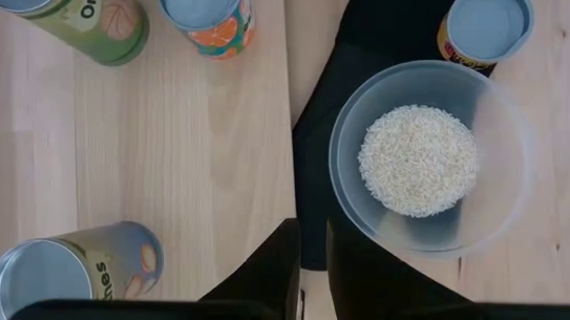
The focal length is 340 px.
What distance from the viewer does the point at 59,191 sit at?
351 millimetres

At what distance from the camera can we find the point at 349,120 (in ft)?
0.915

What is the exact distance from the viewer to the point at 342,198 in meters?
0.270

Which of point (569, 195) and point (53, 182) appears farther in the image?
point (53, 182)

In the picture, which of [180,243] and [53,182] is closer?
[180,243]

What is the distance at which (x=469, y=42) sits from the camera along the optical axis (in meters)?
0.288

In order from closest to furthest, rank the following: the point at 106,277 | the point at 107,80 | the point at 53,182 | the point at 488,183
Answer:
1. the point at 106,277
2. the point at 488,183
3. the point at 107,80
4. the point at 53,182

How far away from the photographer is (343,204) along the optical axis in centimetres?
27.0

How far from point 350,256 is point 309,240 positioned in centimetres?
24.4

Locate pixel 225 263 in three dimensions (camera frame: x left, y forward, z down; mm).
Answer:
(52, 290, 90)

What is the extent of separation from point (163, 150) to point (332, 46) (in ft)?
0.626

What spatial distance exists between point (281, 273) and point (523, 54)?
0.369 metres

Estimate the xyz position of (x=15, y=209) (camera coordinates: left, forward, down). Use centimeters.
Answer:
(28.9, 35.3, 5.3)

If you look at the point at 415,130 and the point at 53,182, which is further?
the point at 53,182

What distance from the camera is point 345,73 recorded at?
1.068 ft

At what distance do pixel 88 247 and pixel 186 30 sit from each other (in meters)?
0.164

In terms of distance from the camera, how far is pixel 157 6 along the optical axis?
0.312 m

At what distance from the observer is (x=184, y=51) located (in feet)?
1.006

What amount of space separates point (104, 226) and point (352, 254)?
0.258 meters

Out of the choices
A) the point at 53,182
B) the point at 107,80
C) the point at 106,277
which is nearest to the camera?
the point at 106,277

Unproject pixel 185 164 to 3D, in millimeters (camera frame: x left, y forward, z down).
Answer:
(88, 299, 4)

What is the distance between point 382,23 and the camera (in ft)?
1.060

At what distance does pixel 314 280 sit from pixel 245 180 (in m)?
0.121
